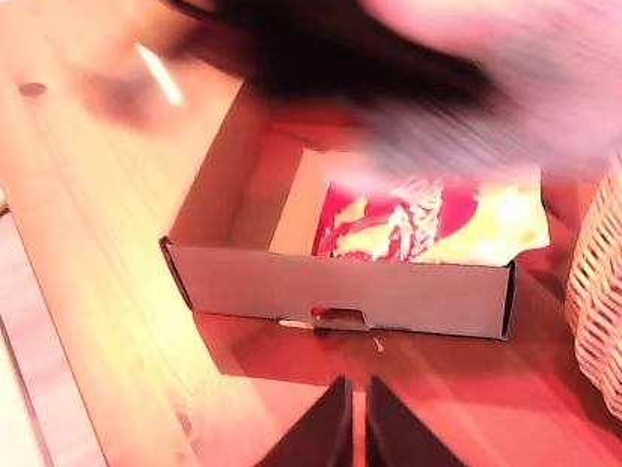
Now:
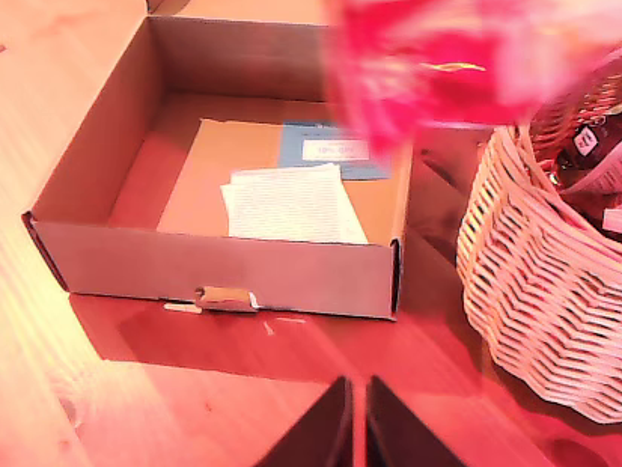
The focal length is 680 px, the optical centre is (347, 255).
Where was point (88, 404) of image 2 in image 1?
[202, 419]
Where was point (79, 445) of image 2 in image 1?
[193, 458]
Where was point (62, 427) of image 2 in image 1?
[179, 440]
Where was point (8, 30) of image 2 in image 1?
[135, 69]
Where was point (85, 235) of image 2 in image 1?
[210, 258]
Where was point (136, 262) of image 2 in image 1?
[254, 286]
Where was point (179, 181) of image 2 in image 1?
[290, 212]
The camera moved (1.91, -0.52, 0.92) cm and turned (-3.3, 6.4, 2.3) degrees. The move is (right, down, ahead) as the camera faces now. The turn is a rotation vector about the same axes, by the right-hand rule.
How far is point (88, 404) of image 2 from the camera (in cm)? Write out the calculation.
Match in image 1: (202, 419)
Lens distortion: small
With the camera's turn undone = (202, 419) rotated by (3.3, -6.4, -2.3) degrees = (129, 390)
Disparity in x = 129 - 88 = 41 px
Pixels from centre = 129 - 347 = -218 px
Depth = (focal length * move right - pixels from centre * move ahead) / disparity = (680 * 1.91 - (-218) * 0.92) / 41 = (1298.8 - (-200.56)) / 41 = 1499.36 / 41 = 36.6 cm
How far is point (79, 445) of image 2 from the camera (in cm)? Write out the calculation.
Match in image 1: (193, 458)
Lens distortion: small
With the camera's turn undone = (193, 458) rotated by (3.3, -6.4, -2.3) degrees = (122, 429)
Disparity in x = 122 - 79 = 43 px
Pixels from centre = 122 - 347 = -225 px
Depth = (focal length * move right - pixels from centre * move ahead) / disparity = (680 * 1.91 - (-225) * 0.92) / 43 = (1298.8 - (-207)) / 43 = 1505.8 / 43 = 35.0 cm
